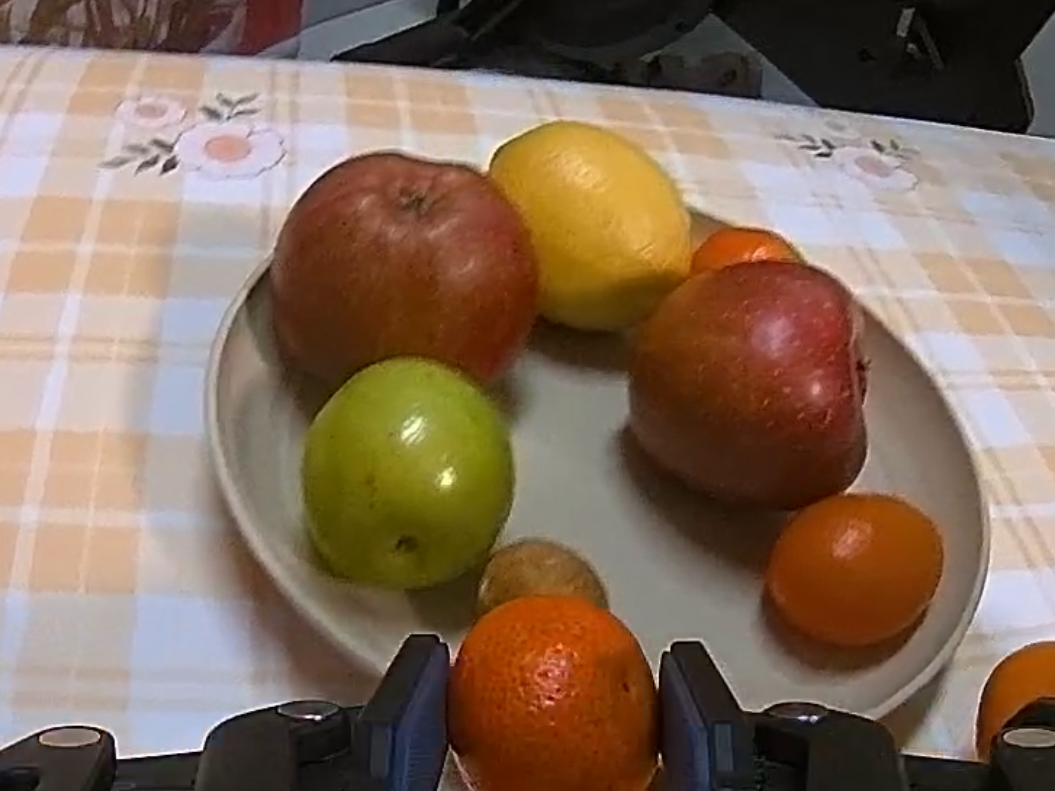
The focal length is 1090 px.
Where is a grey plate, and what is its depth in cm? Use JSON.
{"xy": [681, 560], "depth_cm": 26.0}
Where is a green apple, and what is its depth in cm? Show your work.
Position in the image: (407, 475)
Opposite edges: (401, 358), (414, 587)
Size in pixels = sqrt((414 - 401)^2 + (587 - 358)^2) = 229 px
Physical size: about 4.7 cm
Depth = focal length * physical size / size in pixels = 1090 * 4.7 / 229 = 22.4 cm
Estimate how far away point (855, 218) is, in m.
0.409
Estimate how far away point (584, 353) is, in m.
0.305
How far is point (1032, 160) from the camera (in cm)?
49.9
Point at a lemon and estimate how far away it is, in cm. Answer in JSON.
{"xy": [608, 219], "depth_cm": 28.2}
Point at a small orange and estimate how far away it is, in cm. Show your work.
Position in the image: (858, 566)
Opposite edges: (818, 641), (890, 497)
Size in pixels = sqrt((890 - 818)^2 + (641 - 497)^2) = 161 px
Physical size: about 3.7 cm
Depth = focal length * physical size / size in pixels = 1090 * 3.7 / 161 = 25.0 cm
